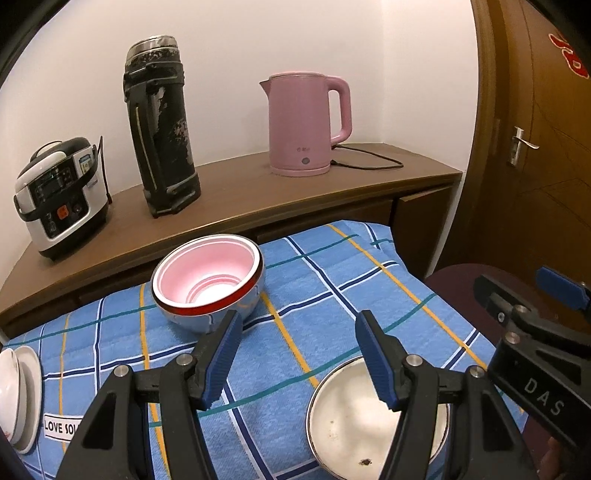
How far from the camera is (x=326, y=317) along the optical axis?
24.1cm

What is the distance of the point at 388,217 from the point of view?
1.703 feet

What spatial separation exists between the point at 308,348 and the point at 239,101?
0.67 metres

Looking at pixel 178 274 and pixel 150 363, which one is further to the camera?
pixel 178 274

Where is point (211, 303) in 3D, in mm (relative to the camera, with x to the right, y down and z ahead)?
(-70, 52, 176)

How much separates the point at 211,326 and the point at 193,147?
58.8cm

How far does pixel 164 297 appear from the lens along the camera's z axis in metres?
0.18

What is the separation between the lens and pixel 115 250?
278 mm

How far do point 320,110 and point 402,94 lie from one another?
21.42 inches

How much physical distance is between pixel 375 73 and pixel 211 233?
2.897 ft

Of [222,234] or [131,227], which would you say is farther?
[131,227]

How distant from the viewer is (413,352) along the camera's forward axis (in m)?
0.19

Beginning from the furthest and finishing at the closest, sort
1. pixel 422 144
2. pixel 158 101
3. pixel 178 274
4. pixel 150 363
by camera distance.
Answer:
pixel 422 144
pixel 158 101
pixel 178 274
pixel 150 363

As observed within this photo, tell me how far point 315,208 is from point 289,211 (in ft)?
0.16

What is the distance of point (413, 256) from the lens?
0.67m

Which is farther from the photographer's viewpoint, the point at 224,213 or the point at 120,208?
the point at 120,208

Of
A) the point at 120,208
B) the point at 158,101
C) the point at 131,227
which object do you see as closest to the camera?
the point at 158,101

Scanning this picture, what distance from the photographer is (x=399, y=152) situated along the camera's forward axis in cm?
74.9

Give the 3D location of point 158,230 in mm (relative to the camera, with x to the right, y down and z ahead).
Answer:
(-219, -19, 321)

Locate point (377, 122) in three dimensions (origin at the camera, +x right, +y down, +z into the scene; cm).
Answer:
(33.7, -49.5, 82.7)

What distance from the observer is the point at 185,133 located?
345mm

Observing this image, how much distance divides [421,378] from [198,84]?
2.424 ft

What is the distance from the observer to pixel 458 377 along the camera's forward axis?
60 mm
